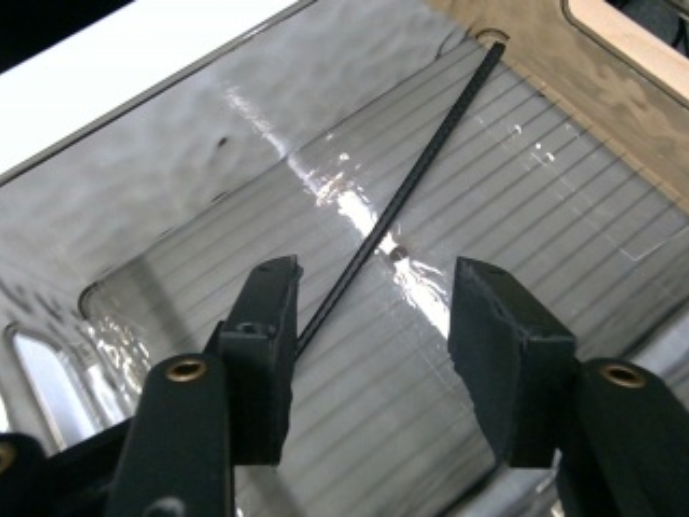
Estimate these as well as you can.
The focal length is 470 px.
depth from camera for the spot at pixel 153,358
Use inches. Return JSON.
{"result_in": 7.7}
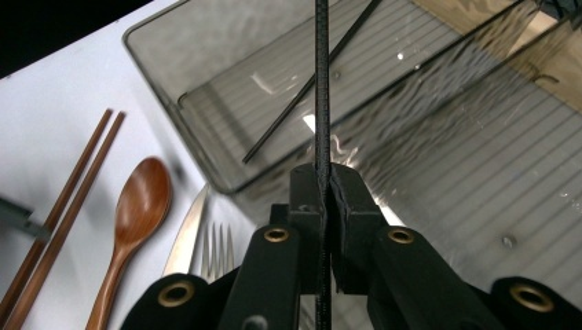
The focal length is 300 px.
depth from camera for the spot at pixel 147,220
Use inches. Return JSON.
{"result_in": 8.4}
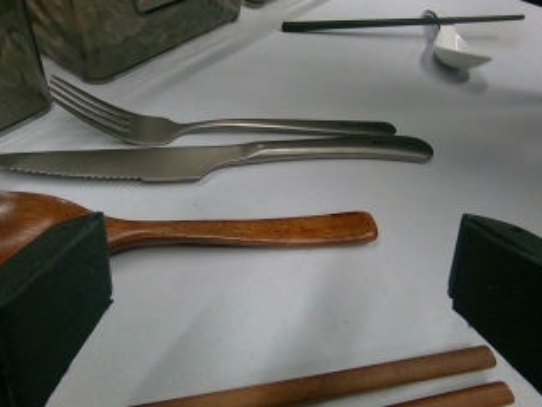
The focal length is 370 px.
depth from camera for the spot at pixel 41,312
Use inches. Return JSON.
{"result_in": 2.4}
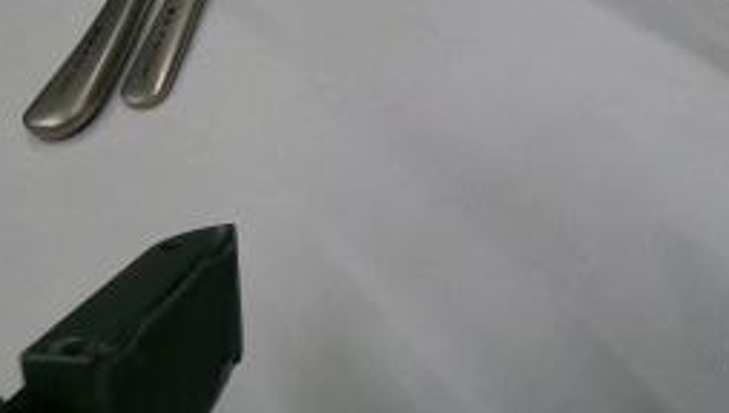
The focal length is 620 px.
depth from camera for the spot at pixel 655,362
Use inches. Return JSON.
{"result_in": 4.6}
